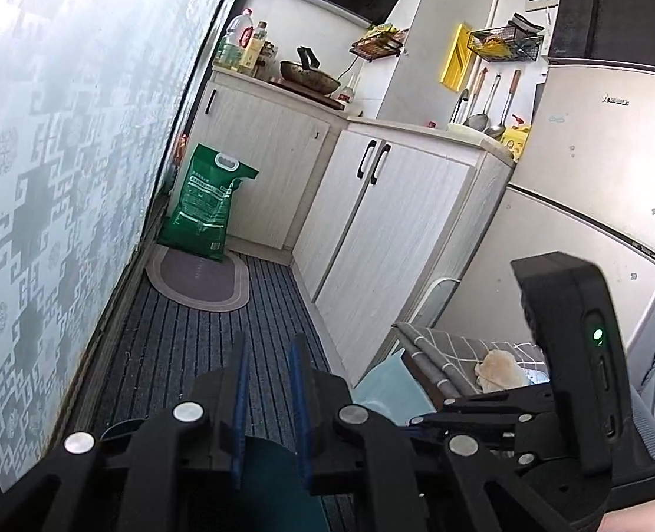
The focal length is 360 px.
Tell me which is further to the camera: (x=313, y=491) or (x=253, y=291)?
(x=253, y=291)

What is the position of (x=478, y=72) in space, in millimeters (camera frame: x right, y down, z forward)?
(746, -883, 1428)

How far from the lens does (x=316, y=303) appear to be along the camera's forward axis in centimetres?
123.0

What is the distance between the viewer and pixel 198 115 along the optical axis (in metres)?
1.25

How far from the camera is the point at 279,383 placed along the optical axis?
89.7cm

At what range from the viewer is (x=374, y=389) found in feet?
1.24

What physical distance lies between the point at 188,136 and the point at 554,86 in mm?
1315

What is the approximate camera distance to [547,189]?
57.3 centimetres

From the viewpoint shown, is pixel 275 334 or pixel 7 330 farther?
pixel 275 334

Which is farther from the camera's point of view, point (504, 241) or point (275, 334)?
point (275, 334)

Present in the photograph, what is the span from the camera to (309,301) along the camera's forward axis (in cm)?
128.5

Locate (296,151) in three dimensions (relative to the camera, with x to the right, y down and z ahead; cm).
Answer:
(-11.7, -46.5, 142.5)

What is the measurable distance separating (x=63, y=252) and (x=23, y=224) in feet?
0.39

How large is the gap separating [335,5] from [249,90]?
81.5cm

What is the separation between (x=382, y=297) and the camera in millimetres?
879

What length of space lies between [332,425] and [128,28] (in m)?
0.34

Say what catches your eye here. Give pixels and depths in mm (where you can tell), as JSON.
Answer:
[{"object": "oval mat", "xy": [200, 279], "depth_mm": 1191}, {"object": "green sack", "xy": [207, 203], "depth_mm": 1305}, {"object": "fridge", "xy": [615, 192]}]

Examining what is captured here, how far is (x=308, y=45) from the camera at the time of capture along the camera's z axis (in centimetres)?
164.5
